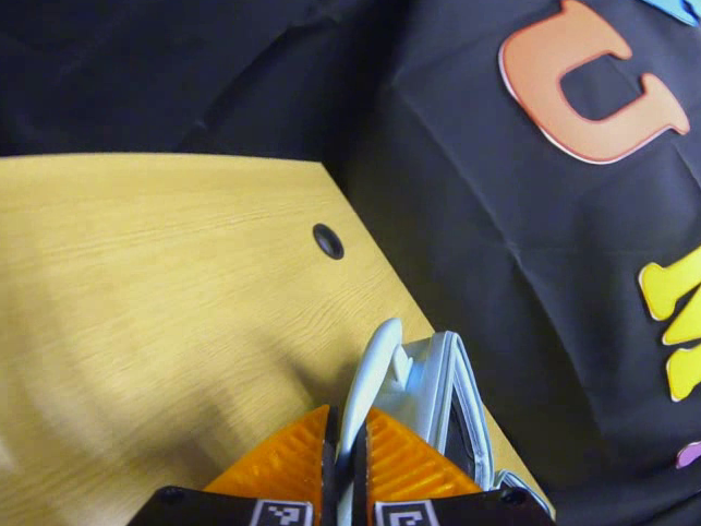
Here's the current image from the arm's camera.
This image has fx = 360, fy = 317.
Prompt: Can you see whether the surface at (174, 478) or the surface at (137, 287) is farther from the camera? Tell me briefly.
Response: I think the surface at (137, 287).

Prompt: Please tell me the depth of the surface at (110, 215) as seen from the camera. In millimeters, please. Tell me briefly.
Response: It's about 185mm away.

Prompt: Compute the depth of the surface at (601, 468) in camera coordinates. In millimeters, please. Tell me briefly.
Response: About 444mm.

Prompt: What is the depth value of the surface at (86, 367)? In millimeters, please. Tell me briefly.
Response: It's 128mm away.

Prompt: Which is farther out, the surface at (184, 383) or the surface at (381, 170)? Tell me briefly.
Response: My answer is the surface at (381, 170).

